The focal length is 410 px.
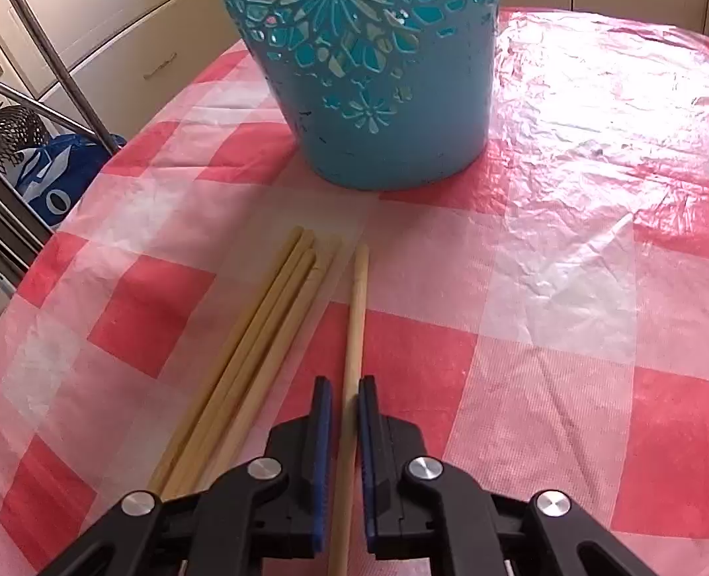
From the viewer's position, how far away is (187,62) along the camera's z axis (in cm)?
111.1

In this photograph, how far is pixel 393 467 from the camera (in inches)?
3.23

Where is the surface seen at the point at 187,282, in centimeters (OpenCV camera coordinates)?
(-7.6, -0.3, 17.6)

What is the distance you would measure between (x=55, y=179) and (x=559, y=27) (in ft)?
2.282

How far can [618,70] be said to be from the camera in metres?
0.202

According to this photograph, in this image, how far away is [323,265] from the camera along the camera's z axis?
0.164m

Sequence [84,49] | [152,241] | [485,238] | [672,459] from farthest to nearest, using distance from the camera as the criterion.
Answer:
[84,49] > [152,241] > [485,238] > [672,459]

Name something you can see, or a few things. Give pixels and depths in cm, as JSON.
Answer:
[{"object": "teal cut-out utensil holder", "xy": [366, 28], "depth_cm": 11.3}, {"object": "red-and-white checked tablecloth", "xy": [644, 259], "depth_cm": 13.1}, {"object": "single chopstick", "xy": [353, 325], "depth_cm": 14.4}]

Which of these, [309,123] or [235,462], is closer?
[235,462]

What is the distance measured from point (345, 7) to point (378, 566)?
0.169 meters

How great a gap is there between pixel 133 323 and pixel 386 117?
143 millimetres

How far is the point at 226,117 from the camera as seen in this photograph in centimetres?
25.4

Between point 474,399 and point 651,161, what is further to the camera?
point 651,161

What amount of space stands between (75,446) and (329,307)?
12.8 cm

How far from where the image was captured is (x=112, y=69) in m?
0.885

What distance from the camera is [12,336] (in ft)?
0.599

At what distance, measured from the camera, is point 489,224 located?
0.158 meters

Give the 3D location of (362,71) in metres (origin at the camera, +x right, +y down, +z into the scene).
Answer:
(0.003, -0.076, 0.129)
